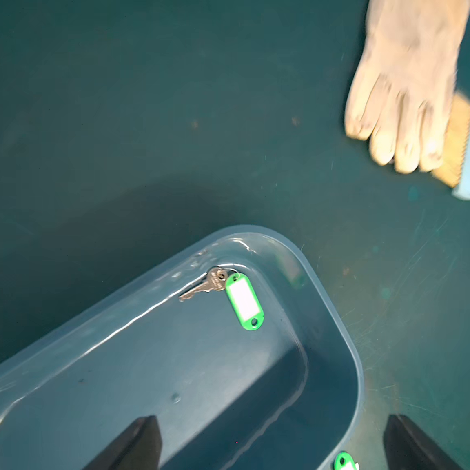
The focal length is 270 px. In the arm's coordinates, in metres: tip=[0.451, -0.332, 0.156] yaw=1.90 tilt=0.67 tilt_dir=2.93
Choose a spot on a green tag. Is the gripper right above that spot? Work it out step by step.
Green tag: at (240, 291)
Spot straight below the gripper: (211, 340)
Offset right in the picture ≈ 0.023 m
Offset up in the picture ≈ 0.036 m
Picture right, in the arm's axes = (cos(yaw), sin(yaw)) = (cos(1.90), sin(1.90)) = (-0.323, 0.946)
Picture up, in the arm's axes = (-sin(yaw), cos(yaw)) = (-0.946, -0.323)
Move = offset right × picture right + offset up × picture up = 0.023 × (-0.323, 0.946) + 0.036 × (-0.946, -0.323) = (-0.041, 0.010) m
Goal = tip + move = (0.451, -0.332) + (-0.041, 0.010) = (0.410, -0.322) m
Length of the move = √((-0.041)² + 0.010²) = 0.042 m
Lined up (within 0.02 m)? 0.042 ≥ 0.02, so no
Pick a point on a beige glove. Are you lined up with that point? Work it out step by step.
Beige glove: at (397, 107)
Spot straight below the gripper: (211, 340)
Offset right in the picture ≈ 0.193 m
Offset up in the picture ≈ 0.217 m
Picture right, in the arm's axes = (cos(yaw), sin(yaw)) = (cos(1.90), sin(1.90)) = (-0.323, 0.946)
Picture up, in the arm's axes = (-sin(yaw), cos(yaw)) = (-0.946, -0.323)
Move = offset right × picture right + offset up × picture up = 0.193 × (-0.323, 0.946) + 0.217 × (-0.946, -0.323) = (-0.268, 0.112) m
Goal = tip + move = (0.451, -0.332) + (-0.268, 0.112) = (0.183, -0.220) m
Length of the move = √((-0.268)² + 0.112²) = 0.290 m
Lined up (within 0.02 m)? 0.290 ≥ 0.02, so no
